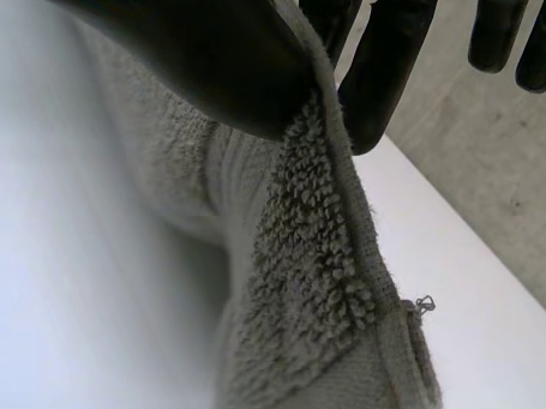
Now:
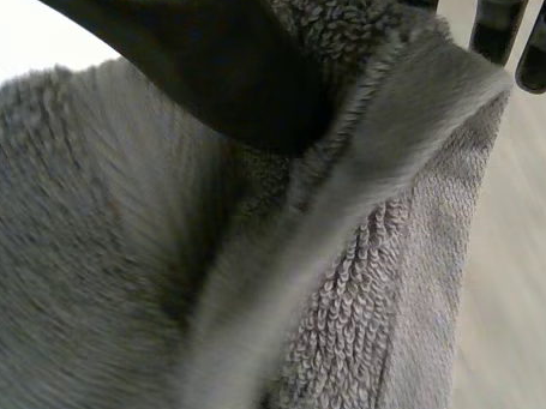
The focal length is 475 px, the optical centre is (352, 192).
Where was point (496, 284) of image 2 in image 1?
out of view
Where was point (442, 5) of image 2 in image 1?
hidden
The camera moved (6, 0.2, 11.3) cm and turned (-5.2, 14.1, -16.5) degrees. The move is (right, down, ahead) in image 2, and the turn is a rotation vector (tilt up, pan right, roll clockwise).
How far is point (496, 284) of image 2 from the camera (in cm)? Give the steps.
Match in image 1: out of view, so can't triangulate
Depth: about 54.8 cm
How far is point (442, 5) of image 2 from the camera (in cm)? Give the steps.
Match in image 1: hidden, so can't triangulate
Depth: about 58.5 cm
